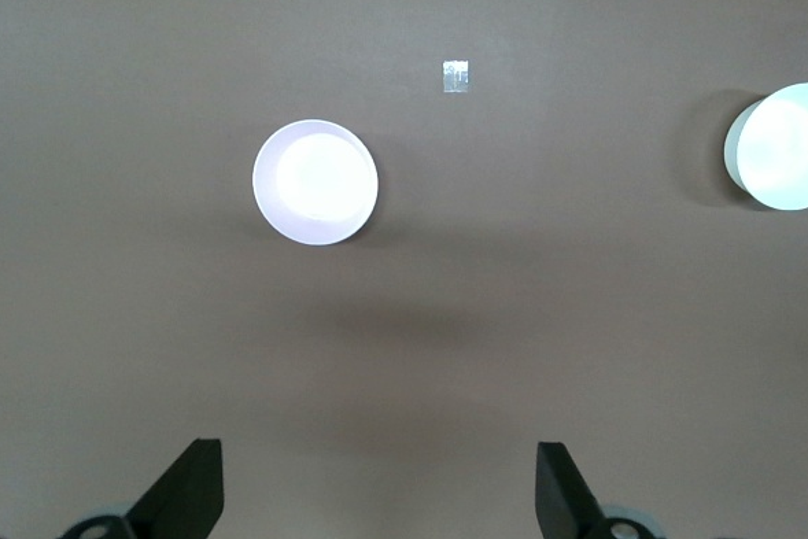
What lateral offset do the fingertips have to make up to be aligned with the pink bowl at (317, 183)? Left by 0.092 meters.
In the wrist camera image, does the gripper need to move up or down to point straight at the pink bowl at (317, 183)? Up.
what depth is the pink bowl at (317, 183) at 0.550 meters.
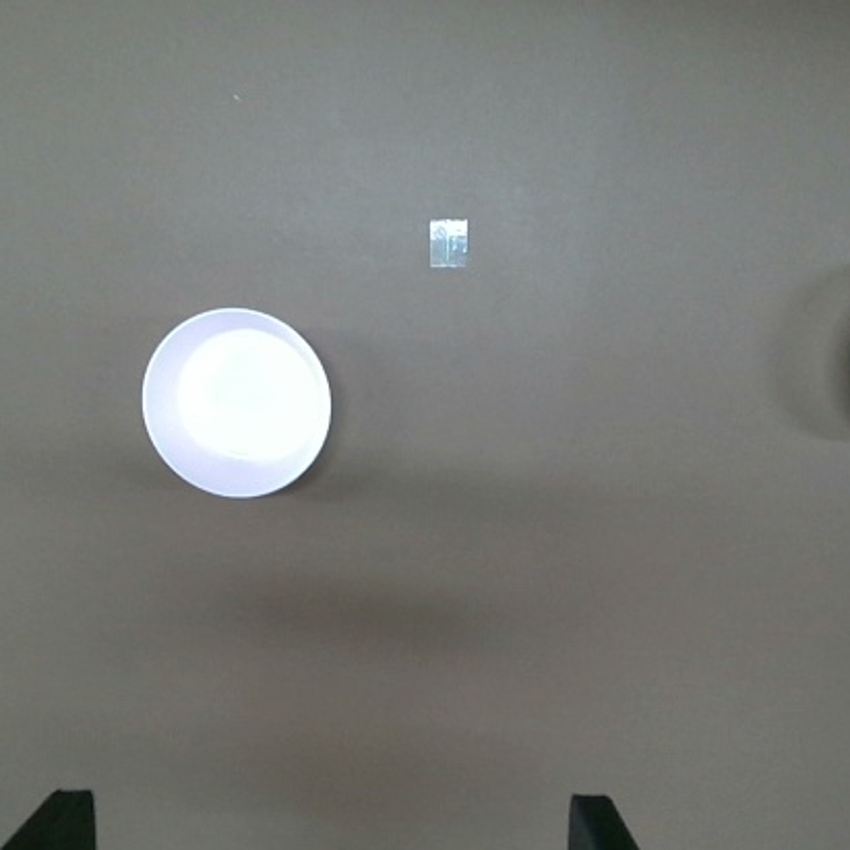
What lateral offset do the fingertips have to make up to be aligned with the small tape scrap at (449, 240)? Right by 0.051 meters.
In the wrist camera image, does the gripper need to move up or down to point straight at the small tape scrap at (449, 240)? Up.
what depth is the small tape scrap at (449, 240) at 0.528 meters.
